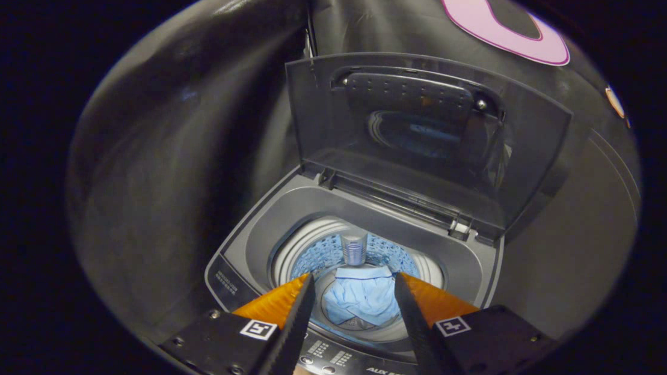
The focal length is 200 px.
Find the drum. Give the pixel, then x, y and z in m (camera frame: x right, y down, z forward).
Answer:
(323, 249), at (-0.019, 0.125, 0.336)

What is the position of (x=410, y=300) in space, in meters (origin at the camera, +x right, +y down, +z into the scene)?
(0.044, 0.078, 0.093)

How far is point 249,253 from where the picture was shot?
233 mm

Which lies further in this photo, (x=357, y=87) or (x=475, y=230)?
(x=475, y=230)

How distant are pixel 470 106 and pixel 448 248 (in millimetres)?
204

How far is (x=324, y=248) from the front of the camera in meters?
0.337

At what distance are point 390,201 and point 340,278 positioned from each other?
20.5 cm

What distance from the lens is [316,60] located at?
7.47 inches

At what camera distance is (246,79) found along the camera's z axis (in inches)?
11.19

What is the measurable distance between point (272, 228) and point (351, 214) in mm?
123

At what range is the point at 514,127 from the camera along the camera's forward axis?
115mm

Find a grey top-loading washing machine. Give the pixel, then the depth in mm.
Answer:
(251, 240), 241 mm

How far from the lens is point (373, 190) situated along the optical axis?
270 millimetres

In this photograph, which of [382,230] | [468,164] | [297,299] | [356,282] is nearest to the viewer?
[297,299]

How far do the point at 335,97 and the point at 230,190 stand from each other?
26.6 cm

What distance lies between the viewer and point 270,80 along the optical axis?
32.8 centimetres

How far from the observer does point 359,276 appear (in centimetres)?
33.3

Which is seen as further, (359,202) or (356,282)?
(356,282)

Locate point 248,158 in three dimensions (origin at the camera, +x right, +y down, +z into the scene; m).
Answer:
(-0.166, -0.066, 0.355)

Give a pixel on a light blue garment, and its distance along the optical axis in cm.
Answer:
[362, 297], 31.1 cm
